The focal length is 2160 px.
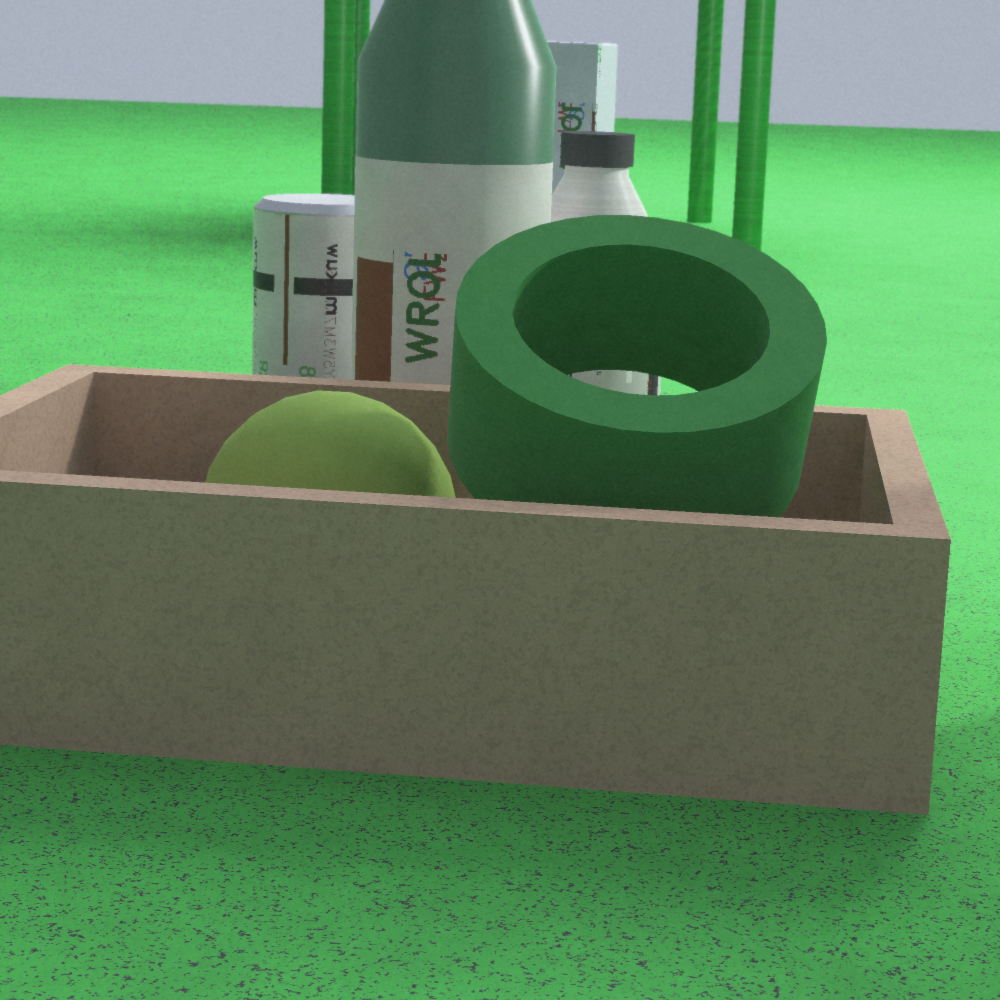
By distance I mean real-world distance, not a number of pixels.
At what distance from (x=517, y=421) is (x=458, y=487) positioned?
0.16 metres

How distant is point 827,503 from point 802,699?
0.613 feet

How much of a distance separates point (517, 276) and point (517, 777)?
15.5 cm

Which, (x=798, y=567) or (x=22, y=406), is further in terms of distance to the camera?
(x=22, y=406)

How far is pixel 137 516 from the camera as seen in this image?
0.58 metres

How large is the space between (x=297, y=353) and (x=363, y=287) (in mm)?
135

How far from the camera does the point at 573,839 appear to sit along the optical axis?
1.791 ft

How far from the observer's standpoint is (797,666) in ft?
1.86

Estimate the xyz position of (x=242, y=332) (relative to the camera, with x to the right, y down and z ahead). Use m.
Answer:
(-0.168, -0.109, 1.411)

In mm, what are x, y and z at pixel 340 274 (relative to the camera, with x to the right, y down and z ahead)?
(-70, -99, 946)

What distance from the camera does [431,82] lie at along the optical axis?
31.14 inches

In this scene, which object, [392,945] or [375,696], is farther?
[375,696]

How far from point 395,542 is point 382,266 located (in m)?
0.26

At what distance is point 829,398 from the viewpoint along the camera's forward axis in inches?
48.57

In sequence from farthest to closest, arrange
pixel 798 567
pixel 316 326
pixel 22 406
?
pixel 316 326
pixel 22 406
pixel 798 567

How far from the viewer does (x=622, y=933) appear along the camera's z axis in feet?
1.61

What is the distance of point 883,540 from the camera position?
21.99 inches

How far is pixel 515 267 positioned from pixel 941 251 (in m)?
1.56

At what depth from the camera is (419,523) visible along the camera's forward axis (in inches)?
22.56

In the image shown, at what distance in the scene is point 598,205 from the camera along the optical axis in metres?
0.87

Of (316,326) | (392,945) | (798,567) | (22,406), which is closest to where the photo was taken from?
(392,945)

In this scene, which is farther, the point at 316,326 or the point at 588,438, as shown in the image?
the point at 316,326

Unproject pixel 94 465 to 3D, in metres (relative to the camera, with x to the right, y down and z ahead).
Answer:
(-0.146, -0.012, 0.777)
